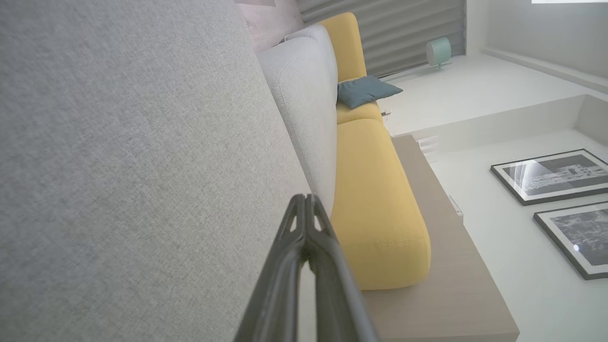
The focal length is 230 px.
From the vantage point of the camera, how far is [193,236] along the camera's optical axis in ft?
0.57

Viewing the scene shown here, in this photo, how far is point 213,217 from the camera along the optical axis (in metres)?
0.20

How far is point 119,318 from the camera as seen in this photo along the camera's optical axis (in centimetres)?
12.3

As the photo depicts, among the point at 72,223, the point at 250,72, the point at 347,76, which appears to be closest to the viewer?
the point at 72,223

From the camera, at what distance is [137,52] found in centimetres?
15.8

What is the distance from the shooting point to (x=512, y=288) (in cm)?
103.5

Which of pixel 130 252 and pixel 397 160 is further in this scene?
pixel 397 160

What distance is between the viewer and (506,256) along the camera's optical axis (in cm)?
115.4

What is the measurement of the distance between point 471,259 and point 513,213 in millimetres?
680

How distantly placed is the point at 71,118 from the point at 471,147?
239.7cm

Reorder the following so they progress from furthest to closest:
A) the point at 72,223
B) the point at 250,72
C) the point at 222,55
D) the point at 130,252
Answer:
the point at 250,72 → the point at 222,55 → the point at 130,252 → the point at 72,223

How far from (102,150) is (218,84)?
0.14 metres

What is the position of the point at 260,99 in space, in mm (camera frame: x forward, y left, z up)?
(342, 64, 121)

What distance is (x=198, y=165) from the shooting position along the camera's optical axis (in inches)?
7.56

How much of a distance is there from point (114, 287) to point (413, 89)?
3159 mm

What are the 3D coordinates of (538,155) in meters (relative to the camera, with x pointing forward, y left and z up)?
(1.633, -1.728, 0.194)

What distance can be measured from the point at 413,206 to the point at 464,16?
3522 mm

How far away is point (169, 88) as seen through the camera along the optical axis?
0.18 metres

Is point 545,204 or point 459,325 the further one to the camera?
point 545,204

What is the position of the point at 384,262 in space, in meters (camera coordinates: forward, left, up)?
(0.831, -0.288, -0.294)

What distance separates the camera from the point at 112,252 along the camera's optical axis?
0.12m

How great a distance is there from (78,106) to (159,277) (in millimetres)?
110

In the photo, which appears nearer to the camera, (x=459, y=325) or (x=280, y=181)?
(x=280, y=181)
